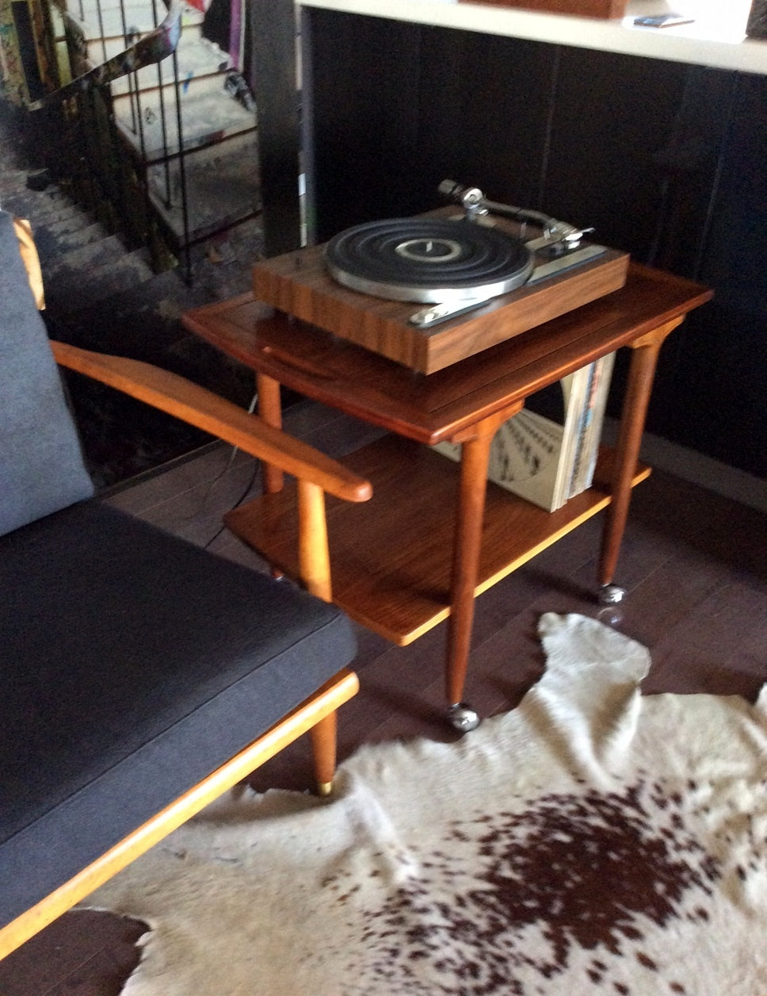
How much length does the tapered wooden leg at (467,560) have?
Answer:
1.4 ft
To grasp the tapered wooden leg at (467,560), what opening width is needed?
Answer:
0.1 ft
The cart lower shelf at (413,534) — how long is it?
Answer:
2.1 ft
In the real world, how long is the turntable platter at (428,260)?
Answer:
1.0 ft
nearer the camera? the walnut turntable base at (442,339) or the cart lower shelf at (413,534)
Answer:
the walnut turntable base
